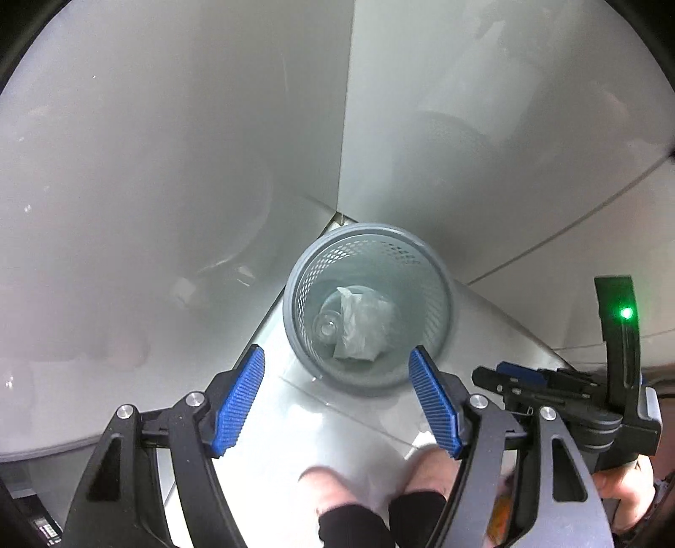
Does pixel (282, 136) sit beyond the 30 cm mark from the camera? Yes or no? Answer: no
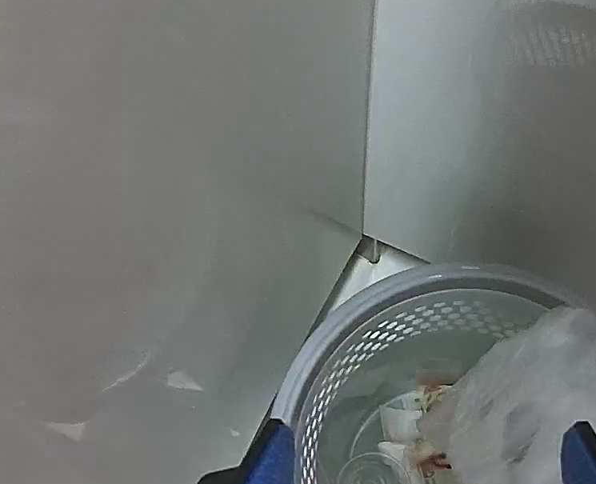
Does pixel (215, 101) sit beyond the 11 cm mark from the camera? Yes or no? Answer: yes
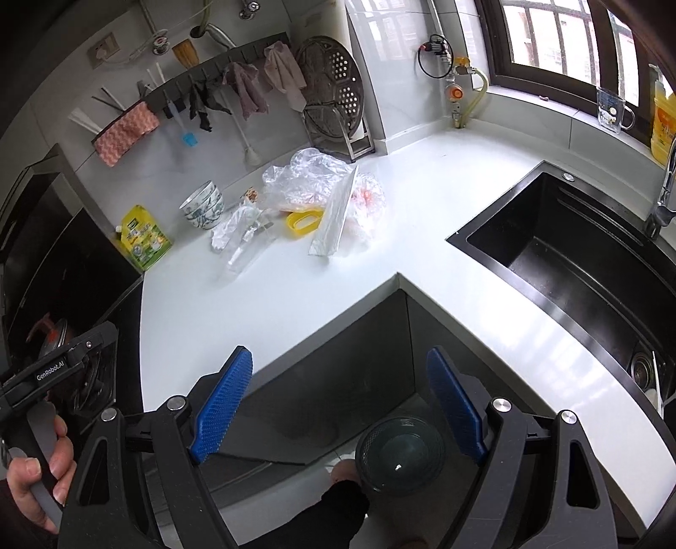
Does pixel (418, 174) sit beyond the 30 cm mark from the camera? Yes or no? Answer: yes
